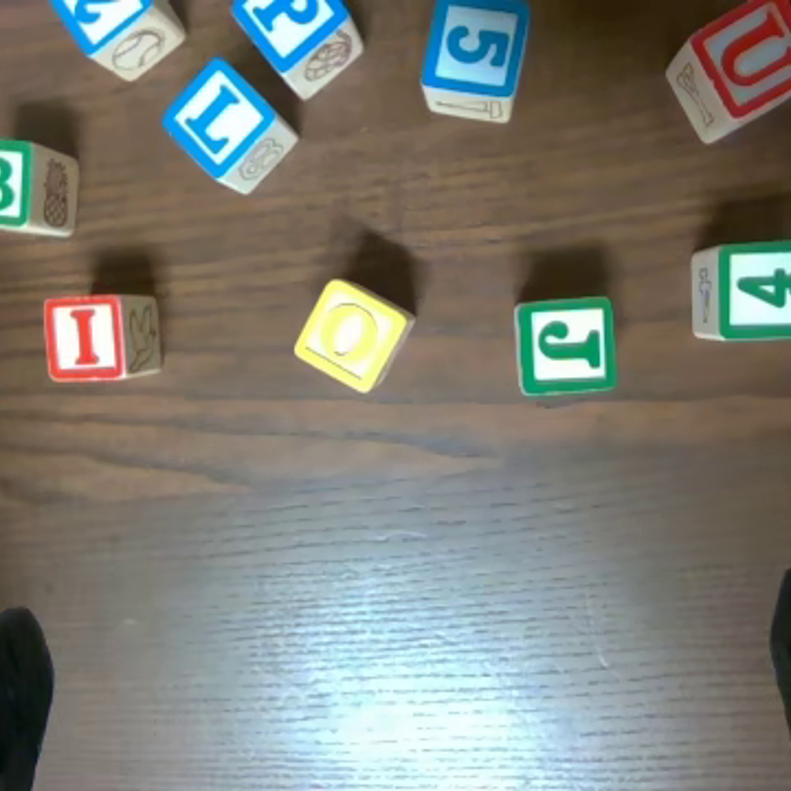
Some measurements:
How close are the fingertips to the yellow-faced cube at pixel (359, 326), distance-wise?
(1) 0.33 metres
(2) 0.07 metres
(3) 0.16 metres
Answer: (3)
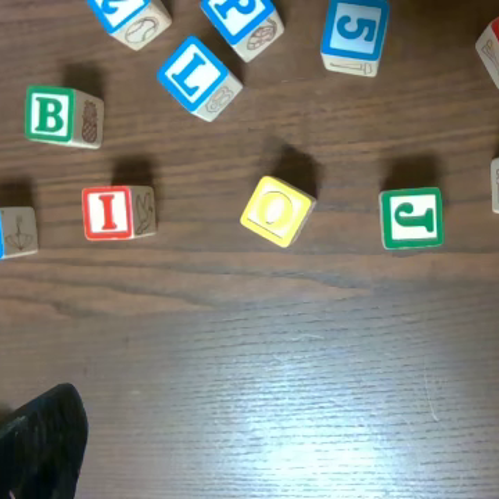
How close are the fingertips to the green cube at pixel (64, 112), distance-wise?
(1) 0.73 metres
(2) 0.34 metres
(3) 0.23 metres
(4) 0.50 metres
Answer: (3)
